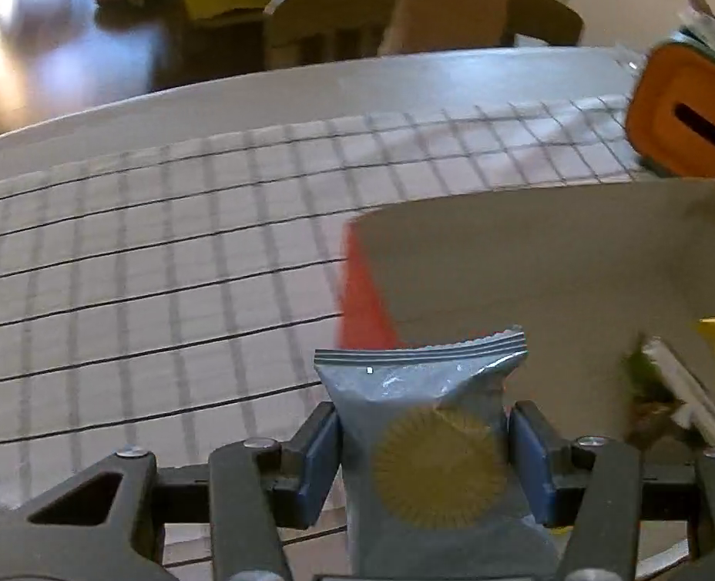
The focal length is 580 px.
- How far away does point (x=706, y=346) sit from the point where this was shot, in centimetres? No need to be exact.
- About 38 centimetres.
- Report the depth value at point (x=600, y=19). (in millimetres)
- About 1031 millimetres.
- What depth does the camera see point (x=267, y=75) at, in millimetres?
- About 558 millimetres.
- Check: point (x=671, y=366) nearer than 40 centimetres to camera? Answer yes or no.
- Yes.
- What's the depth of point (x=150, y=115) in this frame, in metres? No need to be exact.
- About 0.51 metres.
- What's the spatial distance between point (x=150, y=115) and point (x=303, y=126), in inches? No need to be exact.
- About 6 inches.
